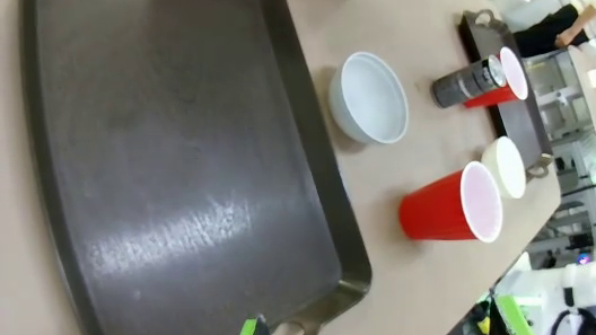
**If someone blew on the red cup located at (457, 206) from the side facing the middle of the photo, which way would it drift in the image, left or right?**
right

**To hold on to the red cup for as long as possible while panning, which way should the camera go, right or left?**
right

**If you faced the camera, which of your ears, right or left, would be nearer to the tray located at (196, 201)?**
right

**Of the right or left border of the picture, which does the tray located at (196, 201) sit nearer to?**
left

